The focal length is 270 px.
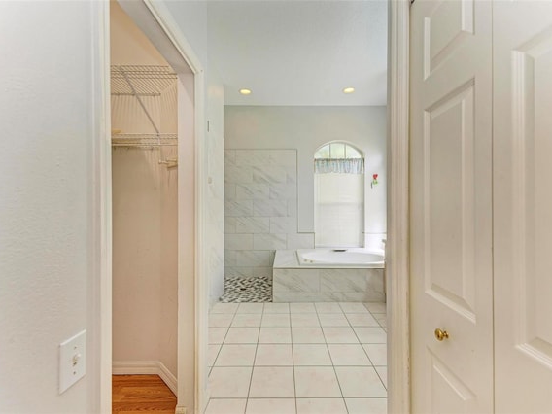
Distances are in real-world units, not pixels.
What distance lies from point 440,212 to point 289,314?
2.61 metres

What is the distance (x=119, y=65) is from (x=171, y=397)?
2.37 metres

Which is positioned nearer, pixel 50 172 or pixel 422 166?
pixel 50 172

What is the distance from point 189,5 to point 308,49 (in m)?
1.72

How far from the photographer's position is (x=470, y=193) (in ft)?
2.43

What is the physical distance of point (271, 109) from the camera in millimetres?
4591

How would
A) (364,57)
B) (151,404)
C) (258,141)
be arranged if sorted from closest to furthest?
(151,404), (364,57), (258,141)

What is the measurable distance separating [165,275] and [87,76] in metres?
1.65

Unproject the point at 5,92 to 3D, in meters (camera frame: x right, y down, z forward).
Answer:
(-0.51, -0.21, 0.53)

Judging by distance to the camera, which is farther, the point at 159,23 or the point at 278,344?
the point at 278,344

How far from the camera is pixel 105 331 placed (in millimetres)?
770

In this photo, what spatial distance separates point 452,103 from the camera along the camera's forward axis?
0.81 metres

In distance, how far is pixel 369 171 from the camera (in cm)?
465

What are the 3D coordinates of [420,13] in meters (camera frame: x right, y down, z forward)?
(0.54, -0.72, 0.99)

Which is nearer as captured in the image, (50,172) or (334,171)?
(50,172)

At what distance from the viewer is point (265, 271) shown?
4578 mm

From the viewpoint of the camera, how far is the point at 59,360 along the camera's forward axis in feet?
2.10

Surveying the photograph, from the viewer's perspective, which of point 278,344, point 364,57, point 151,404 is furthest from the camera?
point 364,57

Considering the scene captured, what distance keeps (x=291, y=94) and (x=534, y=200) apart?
3.97 meters

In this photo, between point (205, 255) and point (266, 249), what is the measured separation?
9.58 feet

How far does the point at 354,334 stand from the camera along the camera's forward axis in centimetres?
266

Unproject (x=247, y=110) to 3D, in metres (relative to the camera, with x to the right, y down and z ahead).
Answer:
(-0.47, -1.62, 4.59)

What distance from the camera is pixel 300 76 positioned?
354 centimetres
